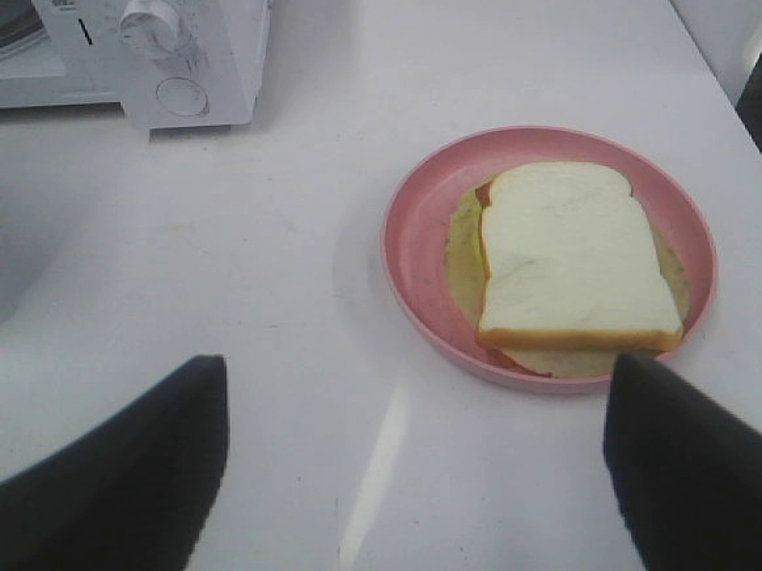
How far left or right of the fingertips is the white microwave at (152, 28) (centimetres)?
Left by 16.5 centimetres

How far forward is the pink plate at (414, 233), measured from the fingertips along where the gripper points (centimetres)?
31.7 centimetres

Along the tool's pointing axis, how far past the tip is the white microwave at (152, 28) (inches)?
13.6 inches

